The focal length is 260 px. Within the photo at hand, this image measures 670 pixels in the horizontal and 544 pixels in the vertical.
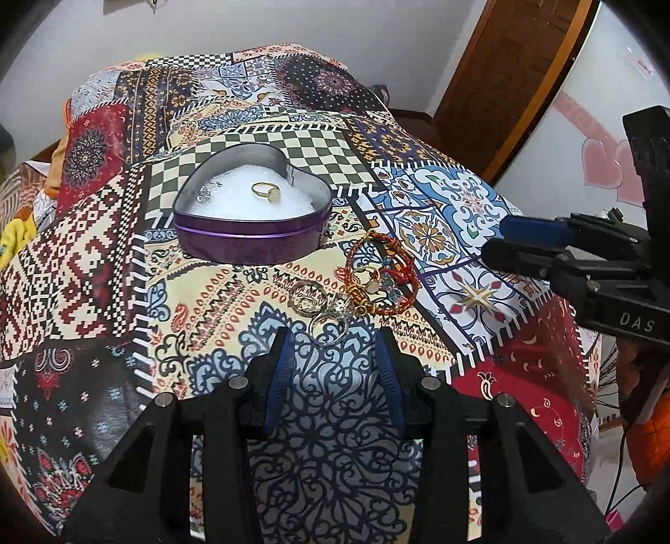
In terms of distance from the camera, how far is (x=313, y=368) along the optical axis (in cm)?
11.9

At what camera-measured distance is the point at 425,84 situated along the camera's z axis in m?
1.55

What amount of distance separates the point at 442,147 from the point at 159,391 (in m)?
2.10

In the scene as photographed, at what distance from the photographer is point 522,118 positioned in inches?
29.36

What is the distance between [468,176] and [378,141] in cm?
12.5

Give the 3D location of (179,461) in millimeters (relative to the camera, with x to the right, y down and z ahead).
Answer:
(-45, 55, 48)

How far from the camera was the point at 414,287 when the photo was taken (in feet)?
0.55

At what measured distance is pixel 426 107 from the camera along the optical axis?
1789 mm

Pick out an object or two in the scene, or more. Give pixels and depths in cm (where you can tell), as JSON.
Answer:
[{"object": "brown wooden door", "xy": [503, 75]}, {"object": "red beaded bracelet", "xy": [387, 278]}, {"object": "gold ring", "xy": [266, 191]}, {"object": "purple heart-shaped tin", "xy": [251, 241], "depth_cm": 13.8}, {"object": "bedspread", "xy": [105, 251]}]

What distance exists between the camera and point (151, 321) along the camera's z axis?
12.5cm

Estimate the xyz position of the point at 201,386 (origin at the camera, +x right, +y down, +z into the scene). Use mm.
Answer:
(-66, 58, 105)

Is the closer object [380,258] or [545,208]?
[380,258]

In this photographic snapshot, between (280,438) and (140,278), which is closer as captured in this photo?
(280,438)

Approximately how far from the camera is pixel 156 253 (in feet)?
0.49

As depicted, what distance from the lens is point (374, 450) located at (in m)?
0.09

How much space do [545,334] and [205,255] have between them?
233mm

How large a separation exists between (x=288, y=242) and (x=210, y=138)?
158mm

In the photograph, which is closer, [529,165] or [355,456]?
[355,456]
